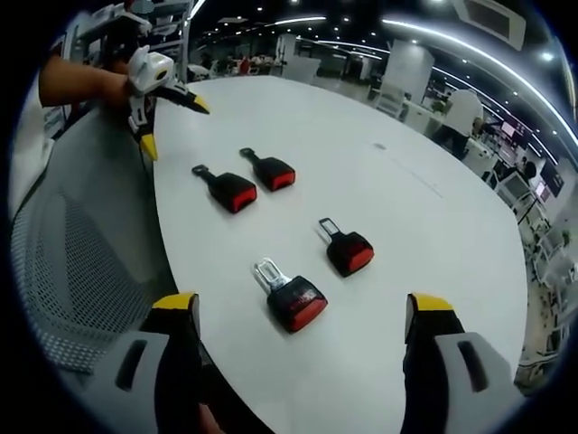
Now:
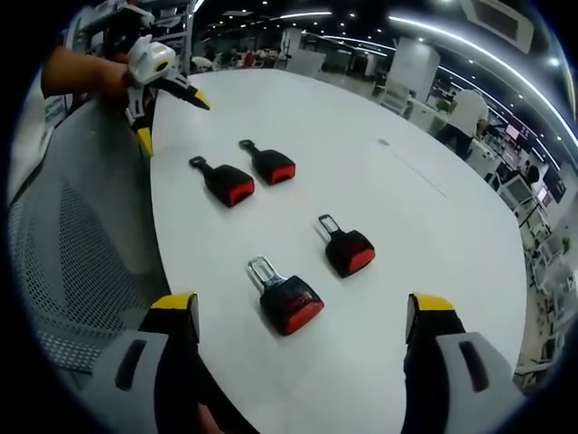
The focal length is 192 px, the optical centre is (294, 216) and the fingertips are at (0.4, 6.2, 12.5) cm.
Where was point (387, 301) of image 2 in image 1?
[387, 298]
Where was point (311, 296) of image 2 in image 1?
[315, 294]
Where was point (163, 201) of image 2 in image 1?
[169, 208]
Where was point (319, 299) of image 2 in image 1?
[323, 297]
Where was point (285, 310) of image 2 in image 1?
[291, 308]
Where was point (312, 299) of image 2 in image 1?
[316, 297]
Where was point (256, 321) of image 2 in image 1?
[263, 320]
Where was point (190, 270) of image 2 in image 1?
[197, 275]
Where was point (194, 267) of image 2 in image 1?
[201, 271]
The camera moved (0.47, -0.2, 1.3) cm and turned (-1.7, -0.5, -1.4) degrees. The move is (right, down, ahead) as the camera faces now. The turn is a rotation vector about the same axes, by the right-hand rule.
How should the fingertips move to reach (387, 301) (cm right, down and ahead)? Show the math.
Same point in image 1: (387, 298)
Lens distortion: too large to triangulate
Depth by eye: about 20.9 cm
Right of the camera: about 12.0 cm
Down from the camera: about 11.0 cm
Offset = (right, down, depth) - fingertips = (12.0, 11.0, 20.9) - (0.4, 6.2, 12.5) = (11.6, 4.8, 8.4) cm
Between the fingers? no
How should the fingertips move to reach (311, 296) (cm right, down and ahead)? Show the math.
Same point in image 1: (315, 294)
Lens distortion: small
Corrected for the turn = (315, 294) rotated by (1.7, 0.5, 1.4) degrees = (315, 288)
Shift in y = 288 - 296 = -8 px, too small to triangulate
Depth by eye: about 17.9 cm
Right of the camera: about 1.6 cm
Down from the camera: about 7.9 cm
Offset = (right, down, depth) - fingertips = (1.6, 7.9, 17.9) - (0.4, 6.2, 12.5) = (1.2, 1.7, 5.4) cm
Between the fingers? no
